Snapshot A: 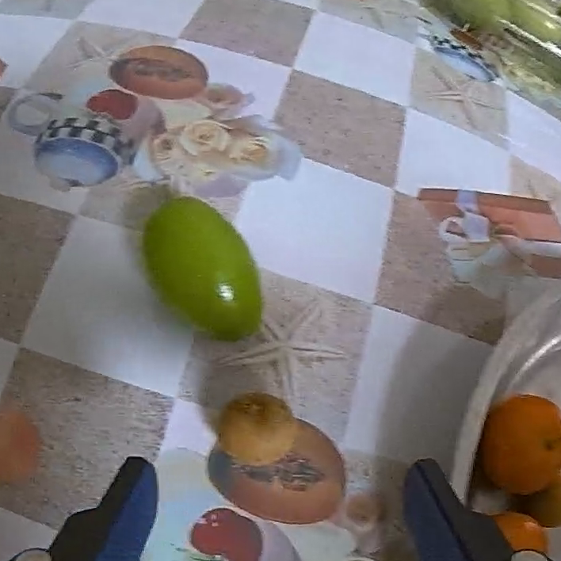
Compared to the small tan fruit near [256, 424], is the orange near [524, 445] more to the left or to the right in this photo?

Right

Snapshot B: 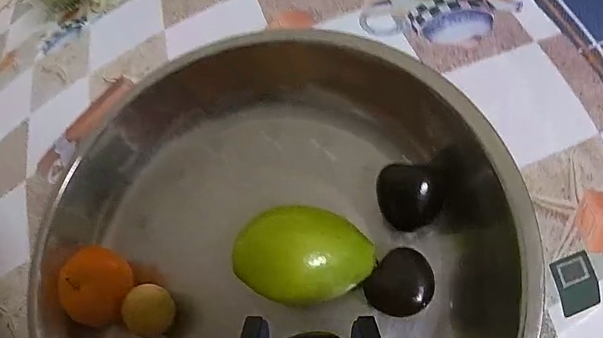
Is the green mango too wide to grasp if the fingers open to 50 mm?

Nope

